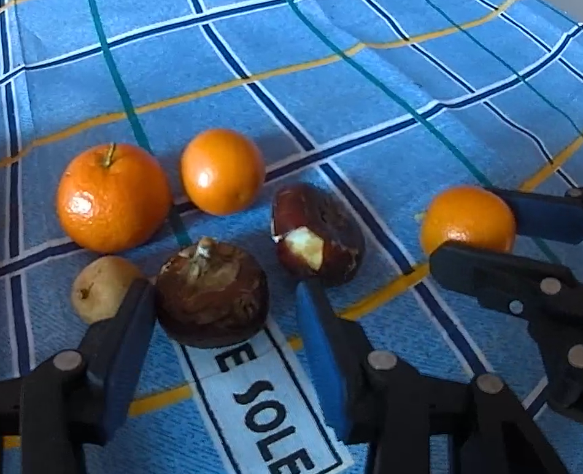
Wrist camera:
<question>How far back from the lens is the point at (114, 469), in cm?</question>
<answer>9.5 centimetres.</answer>
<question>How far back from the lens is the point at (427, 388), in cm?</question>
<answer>7.5 centimetres.</answer>
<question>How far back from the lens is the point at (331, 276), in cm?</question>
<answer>12.7 centimetres.</answer>
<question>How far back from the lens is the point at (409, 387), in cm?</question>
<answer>7.5 centimetres.</answer>
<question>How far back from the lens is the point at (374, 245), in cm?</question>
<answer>15.8 centimetres.</answer>
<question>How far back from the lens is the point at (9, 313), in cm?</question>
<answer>12.0 centimetres.</answer>
